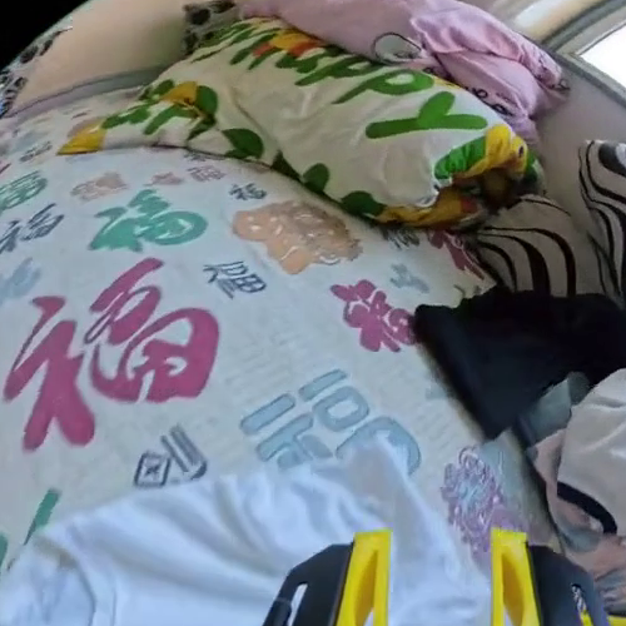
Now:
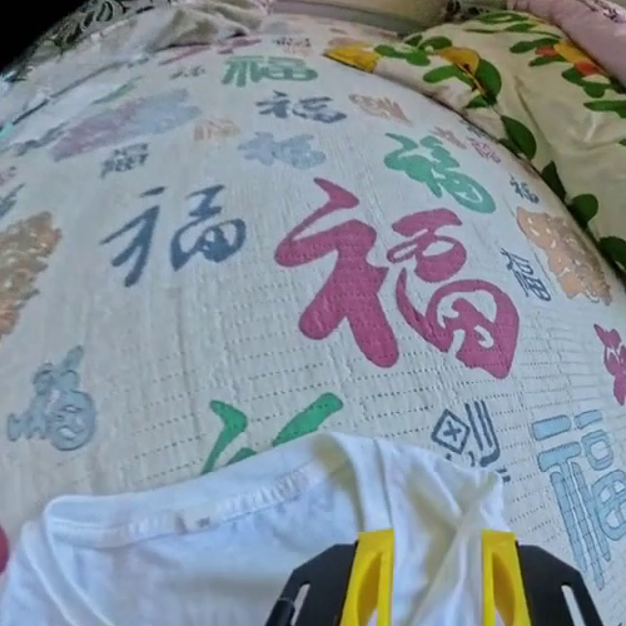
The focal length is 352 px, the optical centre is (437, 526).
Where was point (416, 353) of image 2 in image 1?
[110, 417]
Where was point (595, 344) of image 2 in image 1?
[330, 306]
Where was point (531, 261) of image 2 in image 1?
[246, 259]
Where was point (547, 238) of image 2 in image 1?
[271, 227]
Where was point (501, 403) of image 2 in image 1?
[199, 418]
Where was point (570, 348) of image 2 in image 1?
[290, 325]
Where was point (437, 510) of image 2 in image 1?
[154, 545]
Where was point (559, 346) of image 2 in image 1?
[274, 329]
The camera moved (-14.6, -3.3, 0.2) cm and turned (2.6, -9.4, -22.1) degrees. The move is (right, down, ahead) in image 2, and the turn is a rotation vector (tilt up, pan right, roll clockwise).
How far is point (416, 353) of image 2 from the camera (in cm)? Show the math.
Same point in image 1: (110, 417)
Lens distortion: too large to triangulate
Estimated depth ≈ 21.8 cm
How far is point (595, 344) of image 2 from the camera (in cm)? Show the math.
Same point in image 1: (330, 306)
Lens distortion: too large to triangulate
Estimated depth ≈ 34.6 cm
